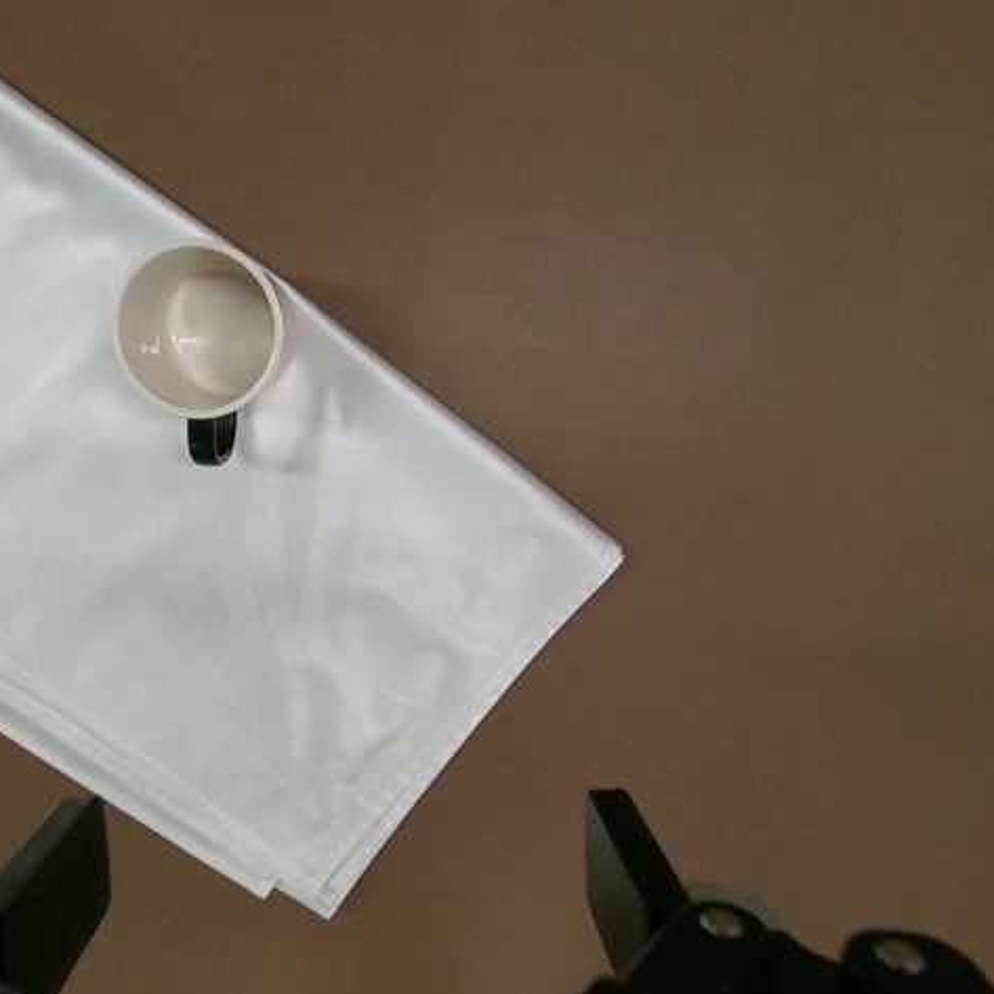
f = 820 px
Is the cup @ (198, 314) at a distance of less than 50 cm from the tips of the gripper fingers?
Yes
